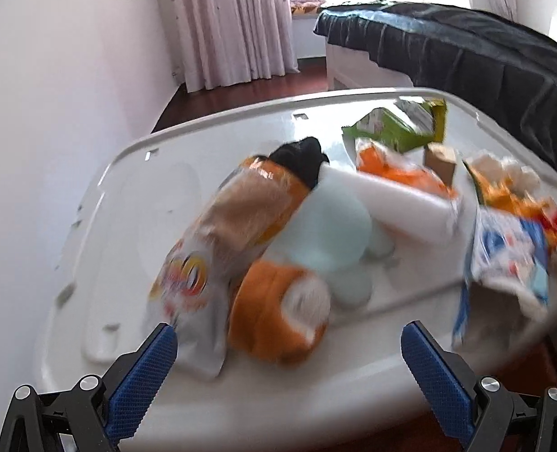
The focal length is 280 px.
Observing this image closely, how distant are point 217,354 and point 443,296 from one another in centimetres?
16.1

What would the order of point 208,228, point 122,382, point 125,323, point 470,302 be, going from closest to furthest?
point 122,382 → point 470,302 → point 208,228 → point 125,323

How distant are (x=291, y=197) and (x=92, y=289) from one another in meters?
0.207

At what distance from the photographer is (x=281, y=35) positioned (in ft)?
5.459

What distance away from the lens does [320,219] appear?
18.2cm

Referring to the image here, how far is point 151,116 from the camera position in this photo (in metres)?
1.236

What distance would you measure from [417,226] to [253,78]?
2.046 m

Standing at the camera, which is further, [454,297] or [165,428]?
[454,297]

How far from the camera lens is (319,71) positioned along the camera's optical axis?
188.2cm

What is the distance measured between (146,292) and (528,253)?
11.06 inches

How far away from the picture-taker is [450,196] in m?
0.203

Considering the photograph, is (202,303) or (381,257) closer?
(202,303)

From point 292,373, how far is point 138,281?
154mm

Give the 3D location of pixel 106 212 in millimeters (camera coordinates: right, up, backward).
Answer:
(-215, 21, -301)

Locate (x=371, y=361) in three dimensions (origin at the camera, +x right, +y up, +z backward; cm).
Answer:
(5.5, -8.0, -14.4)

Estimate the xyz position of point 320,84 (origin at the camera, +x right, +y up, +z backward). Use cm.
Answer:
(26.3, 92.8, -163.1)

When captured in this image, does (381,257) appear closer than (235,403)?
No

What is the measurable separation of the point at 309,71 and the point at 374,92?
69.60 inches

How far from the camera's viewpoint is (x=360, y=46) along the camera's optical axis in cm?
83.8

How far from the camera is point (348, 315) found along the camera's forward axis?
17.1 centimetres

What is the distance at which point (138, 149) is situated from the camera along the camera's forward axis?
41.5 cm

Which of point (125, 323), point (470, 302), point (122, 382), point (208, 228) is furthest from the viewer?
point (125, 323)

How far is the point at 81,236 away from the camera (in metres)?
0.271
